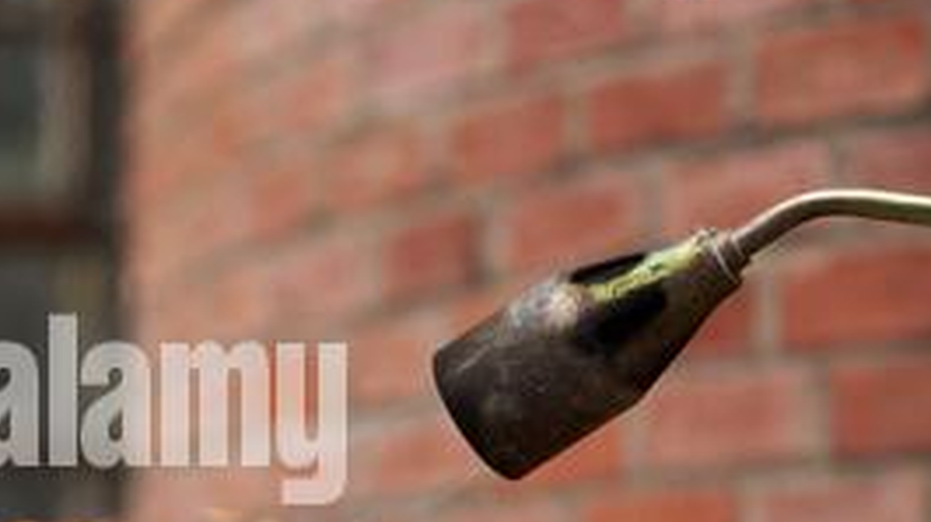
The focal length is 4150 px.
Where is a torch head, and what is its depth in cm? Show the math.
Location: (579, 348)
Edge pixels: (460, 425), (729, 243)
Size in pixels = √((729 - 460)² + (425 - 243)²) = 325 px
Physical size ≈ 12.3 cm
Depth = focal length · physical size / size in pixels = 4150 · 12.3 / 325 = 157.1 cm
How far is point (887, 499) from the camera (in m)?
2.335
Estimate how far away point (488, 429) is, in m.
1.584
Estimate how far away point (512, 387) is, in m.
1.574
